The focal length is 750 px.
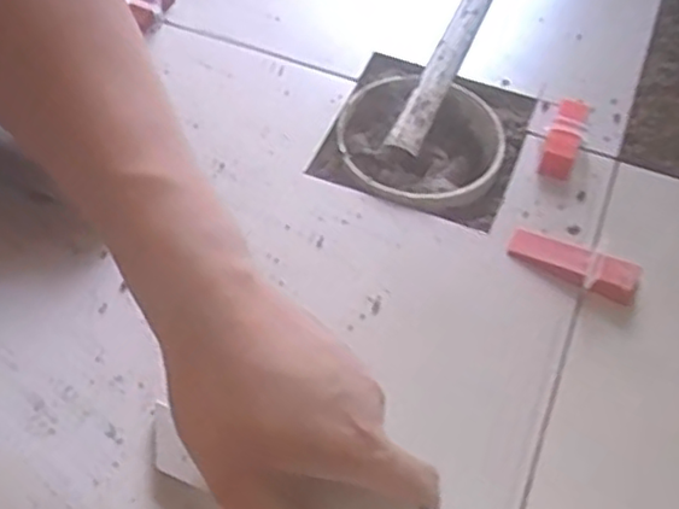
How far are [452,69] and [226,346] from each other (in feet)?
1.028

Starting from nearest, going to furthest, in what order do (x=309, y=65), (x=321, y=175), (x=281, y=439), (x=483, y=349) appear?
(x=281, y=439)
(x=483, y=349)
(x=321, y=175)
(x=309, y=65)

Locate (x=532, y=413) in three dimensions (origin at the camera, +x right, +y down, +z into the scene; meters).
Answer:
(0.100, 0.082, 0.389)

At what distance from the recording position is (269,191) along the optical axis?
0.466m

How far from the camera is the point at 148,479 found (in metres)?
0.367

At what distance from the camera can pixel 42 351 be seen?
40.8 centimetres

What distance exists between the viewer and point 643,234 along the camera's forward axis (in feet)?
1.603

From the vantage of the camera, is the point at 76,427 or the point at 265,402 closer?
the point at 265,402

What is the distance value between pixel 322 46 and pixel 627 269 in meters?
0.262

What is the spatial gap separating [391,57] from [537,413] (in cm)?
27.8

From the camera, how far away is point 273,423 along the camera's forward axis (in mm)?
290

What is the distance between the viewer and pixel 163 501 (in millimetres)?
363

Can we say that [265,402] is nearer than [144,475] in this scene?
Yes

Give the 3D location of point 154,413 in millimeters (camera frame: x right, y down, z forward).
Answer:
(-95, 82, 385)

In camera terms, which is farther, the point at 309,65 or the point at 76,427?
the point at 309,65

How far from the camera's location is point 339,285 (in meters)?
0.432

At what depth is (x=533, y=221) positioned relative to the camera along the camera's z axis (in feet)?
1.506

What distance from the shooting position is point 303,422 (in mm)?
290

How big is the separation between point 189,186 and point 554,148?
27.8 cm

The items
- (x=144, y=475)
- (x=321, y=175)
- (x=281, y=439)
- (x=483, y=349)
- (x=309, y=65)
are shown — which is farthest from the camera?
(x=309, y=65)

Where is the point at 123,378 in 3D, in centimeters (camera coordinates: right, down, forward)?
(-11.5, 6.6, 39.8)

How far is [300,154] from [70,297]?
167 mm

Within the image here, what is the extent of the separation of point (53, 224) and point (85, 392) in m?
0.110
